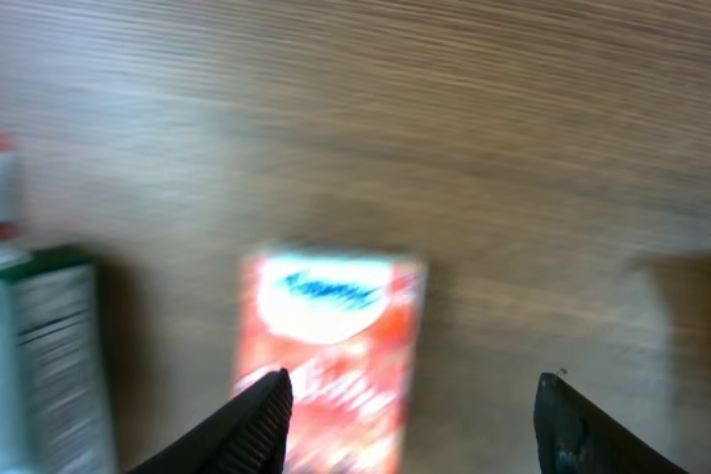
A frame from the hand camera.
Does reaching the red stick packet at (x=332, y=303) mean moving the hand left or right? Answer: Left, judging by the image.
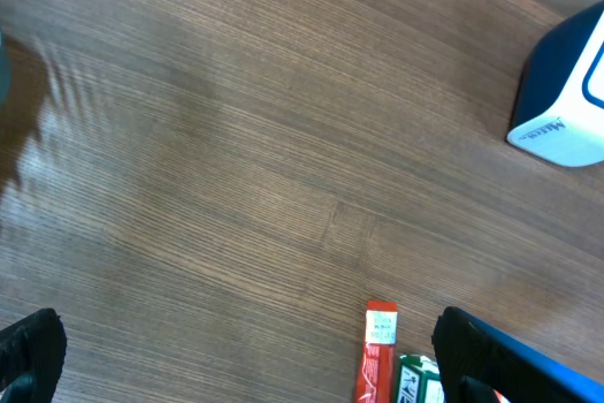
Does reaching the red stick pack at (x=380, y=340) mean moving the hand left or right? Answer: Right, judging by the image.
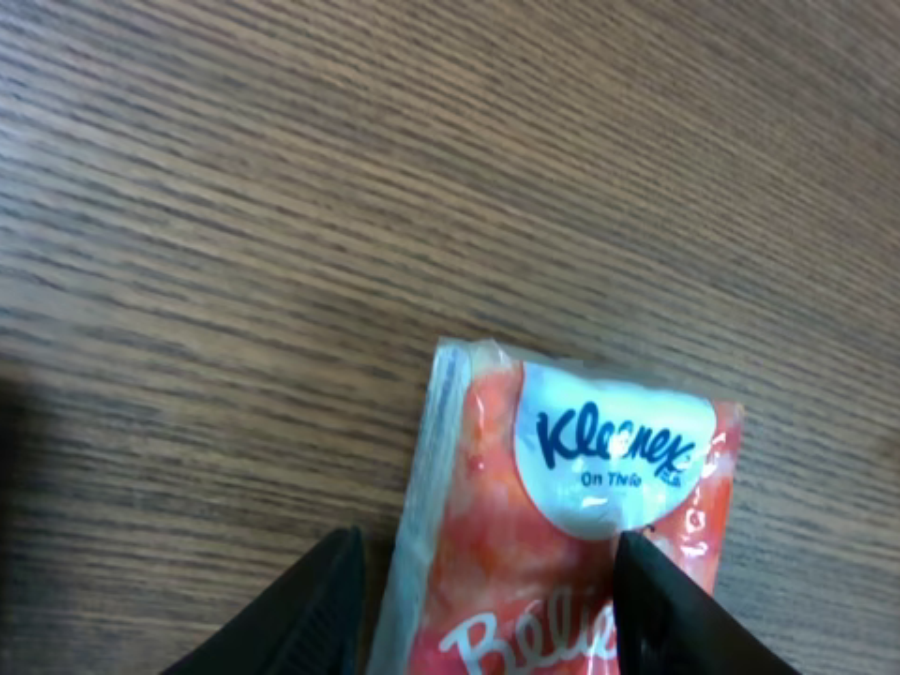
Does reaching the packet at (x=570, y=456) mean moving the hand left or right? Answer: Right, judging by the image.
